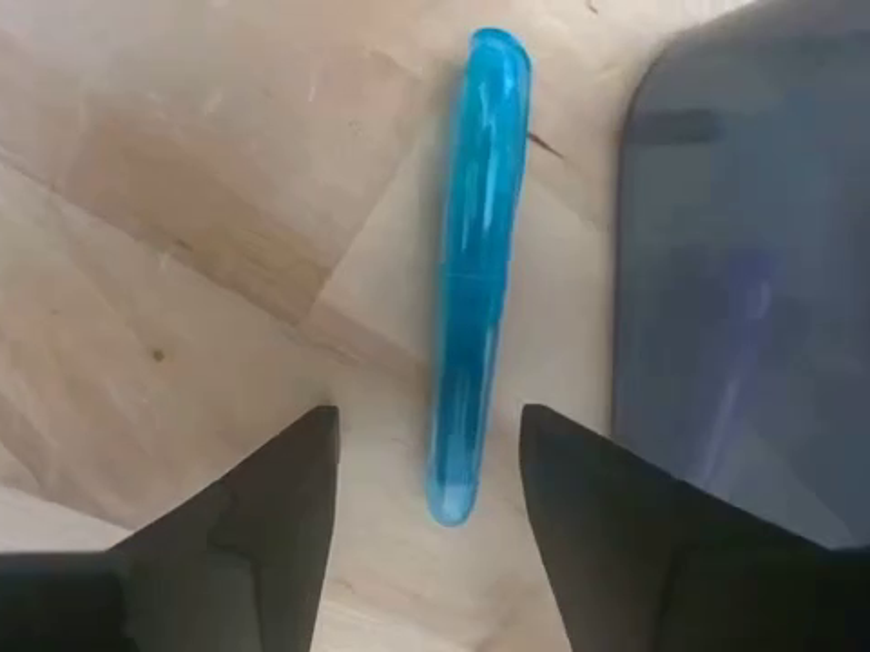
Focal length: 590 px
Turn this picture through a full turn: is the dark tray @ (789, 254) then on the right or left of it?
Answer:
right
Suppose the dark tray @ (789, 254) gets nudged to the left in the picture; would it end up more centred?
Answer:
yes
